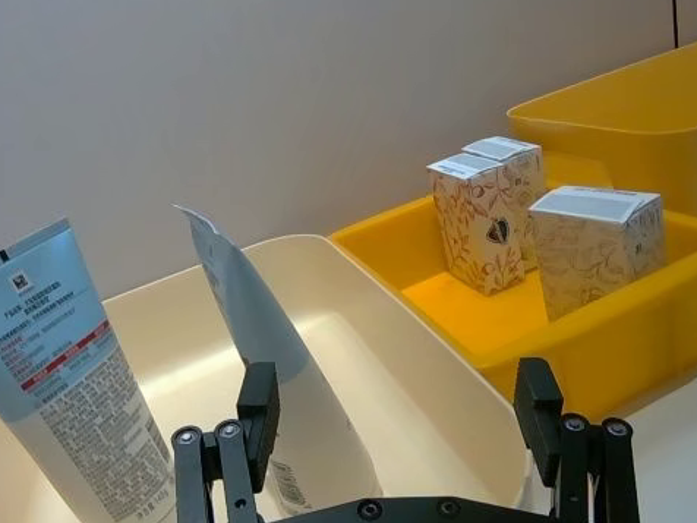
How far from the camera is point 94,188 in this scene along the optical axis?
431 millimetres

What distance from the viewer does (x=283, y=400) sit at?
0.737 ft

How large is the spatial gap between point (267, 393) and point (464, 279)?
0.33 meters

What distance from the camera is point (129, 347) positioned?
0.46 metres

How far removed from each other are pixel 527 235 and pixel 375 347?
15.8 cm

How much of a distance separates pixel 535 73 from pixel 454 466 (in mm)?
370

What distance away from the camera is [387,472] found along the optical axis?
0.32m

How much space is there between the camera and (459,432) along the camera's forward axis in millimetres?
285

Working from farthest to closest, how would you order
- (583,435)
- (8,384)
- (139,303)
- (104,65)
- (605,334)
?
(139,303) → (104,65) → (605,334) → (8,384) → (583,435)

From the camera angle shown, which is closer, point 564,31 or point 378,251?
point 378,251

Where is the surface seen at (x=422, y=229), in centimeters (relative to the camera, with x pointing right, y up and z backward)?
(6.3, 2.7, -48.6)

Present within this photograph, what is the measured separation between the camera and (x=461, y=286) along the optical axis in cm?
47.3

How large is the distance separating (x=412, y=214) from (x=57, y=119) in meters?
0.27

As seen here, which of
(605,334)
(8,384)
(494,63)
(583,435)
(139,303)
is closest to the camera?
(583,435)

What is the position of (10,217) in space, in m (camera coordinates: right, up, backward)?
(-0.239, 0.031, -0.420)

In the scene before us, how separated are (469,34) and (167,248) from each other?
30.5 cm

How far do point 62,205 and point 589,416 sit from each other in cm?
38.1

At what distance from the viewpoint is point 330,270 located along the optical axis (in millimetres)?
455

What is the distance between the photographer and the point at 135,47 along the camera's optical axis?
1.351 feet

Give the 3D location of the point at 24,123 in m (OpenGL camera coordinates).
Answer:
(-0.222, 0.094, -0.406)

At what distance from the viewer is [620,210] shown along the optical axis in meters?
0.29

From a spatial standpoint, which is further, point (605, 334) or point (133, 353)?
point (133, 353)

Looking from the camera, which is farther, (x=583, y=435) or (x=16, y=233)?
(x=16, y=233)
